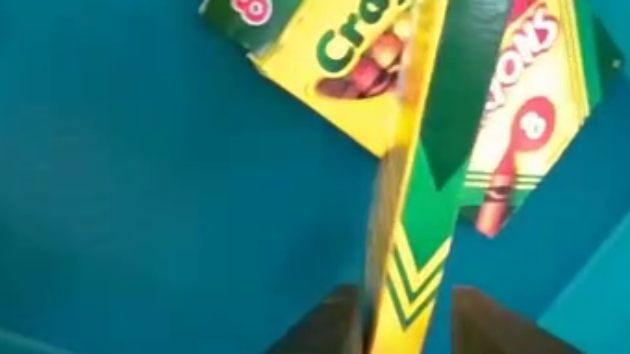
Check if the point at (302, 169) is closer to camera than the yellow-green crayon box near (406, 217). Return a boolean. false
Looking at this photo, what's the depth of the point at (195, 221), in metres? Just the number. 0.162
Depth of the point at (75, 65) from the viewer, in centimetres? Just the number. 13.6
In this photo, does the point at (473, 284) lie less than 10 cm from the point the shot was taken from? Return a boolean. false
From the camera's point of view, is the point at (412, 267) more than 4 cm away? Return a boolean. true
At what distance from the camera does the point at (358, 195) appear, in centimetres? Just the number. 18.0
